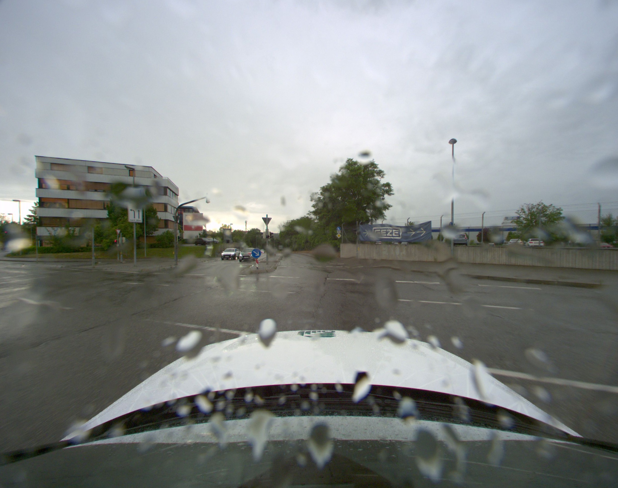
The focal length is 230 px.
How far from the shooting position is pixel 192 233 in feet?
251

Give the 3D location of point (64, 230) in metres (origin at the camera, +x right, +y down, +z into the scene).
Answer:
(-38.28, -1.88, 35.60)

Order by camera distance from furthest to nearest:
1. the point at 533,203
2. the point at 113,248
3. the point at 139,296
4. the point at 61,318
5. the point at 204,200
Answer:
the point at 533,203 > the point at 113,248 > the point at 204,200 > the point at 139,296 > the point at 61,318

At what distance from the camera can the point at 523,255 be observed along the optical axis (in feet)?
41.2

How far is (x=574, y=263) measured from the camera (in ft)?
36.5

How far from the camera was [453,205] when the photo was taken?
15.2 metres

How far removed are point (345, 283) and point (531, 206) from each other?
238 feet

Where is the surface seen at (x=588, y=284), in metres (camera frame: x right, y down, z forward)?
(9.59, 1.44, 8.05)

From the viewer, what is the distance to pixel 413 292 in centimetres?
719

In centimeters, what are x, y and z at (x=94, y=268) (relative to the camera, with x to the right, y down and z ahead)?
(-1788, 206, 1886)

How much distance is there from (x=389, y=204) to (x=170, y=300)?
22.7 metres

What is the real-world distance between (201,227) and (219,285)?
7625 centimetres

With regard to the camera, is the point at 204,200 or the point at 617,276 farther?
the point at 204,200

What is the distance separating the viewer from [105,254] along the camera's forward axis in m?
32.6

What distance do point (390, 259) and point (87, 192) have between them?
171 ft

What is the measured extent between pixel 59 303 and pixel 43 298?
1.46 meters

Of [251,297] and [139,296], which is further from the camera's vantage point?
[139,296]

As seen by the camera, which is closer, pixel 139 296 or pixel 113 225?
pixel 139 296

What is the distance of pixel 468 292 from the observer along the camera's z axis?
707 centimetres

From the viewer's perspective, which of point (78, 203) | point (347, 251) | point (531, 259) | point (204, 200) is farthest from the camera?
point (78, 203)

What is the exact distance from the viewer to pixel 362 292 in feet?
23.8

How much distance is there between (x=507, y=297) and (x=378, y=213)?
1982 centimetres

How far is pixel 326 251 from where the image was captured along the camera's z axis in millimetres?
36371
